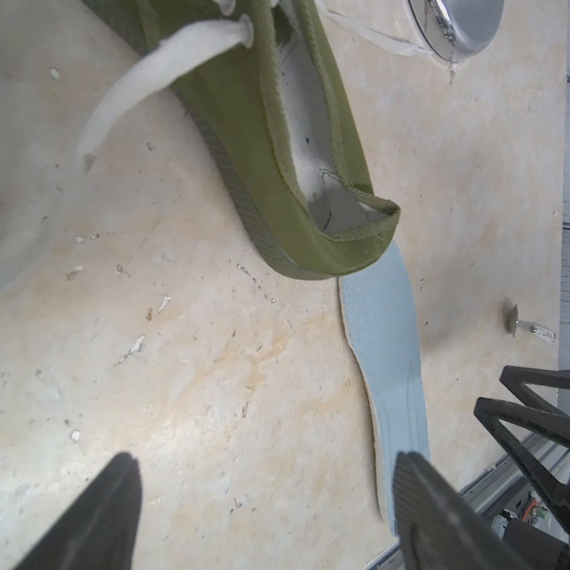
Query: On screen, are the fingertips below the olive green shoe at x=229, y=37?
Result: Yes.
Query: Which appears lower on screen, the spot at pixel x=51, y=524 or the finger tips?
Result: The spot at pixel x=51, y=524.
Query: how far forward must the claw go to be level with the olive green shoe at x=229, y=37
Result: About 0.074 m.
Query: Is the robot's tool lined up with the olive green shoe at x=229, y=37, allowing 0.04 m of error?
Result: No.
